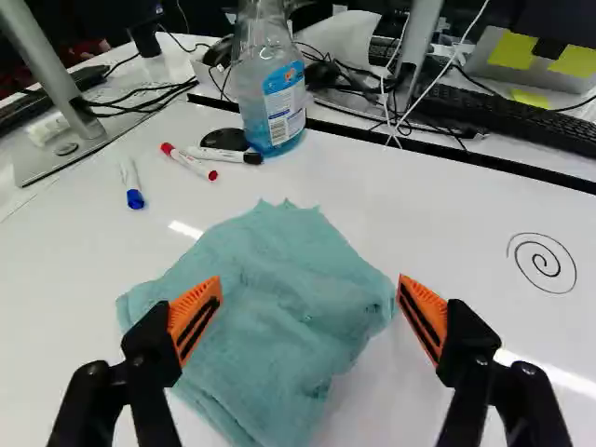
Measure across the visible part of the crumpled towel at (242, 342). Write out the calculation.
True size ~ 20.3 cm
Edge pixels: (184, 400), (346, 240)
Size in pixels = sqrt((346 - 184)**2 + (400 - 240)**2) = 228 px
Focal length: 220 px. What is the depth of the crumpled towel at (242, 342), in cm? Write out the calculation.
Distance = focal length * true size / size in pixels = 220 * 20.3 / 228 = 19.6 cm
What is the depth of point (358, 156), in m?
0.368
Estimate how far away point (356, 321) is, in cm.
17.1
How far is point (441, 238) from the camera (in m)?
0.272
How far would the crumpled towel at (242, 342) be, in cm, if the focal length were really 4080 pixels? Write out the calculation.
Distance = focal length * true size / size in pixels = 4080 * 20.3 / 228 = 363.3 cm
